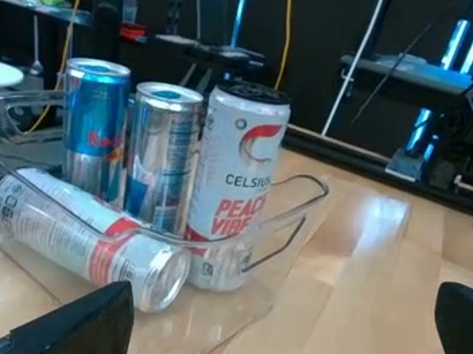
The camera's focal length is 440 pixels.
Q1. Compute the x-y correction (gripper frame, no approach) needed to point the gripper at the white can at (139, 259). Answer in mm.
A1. The in-plane displacement from the gripper axis to the white can at (139, 259) amounts to 74 millimeters left and 64 millimeters down.

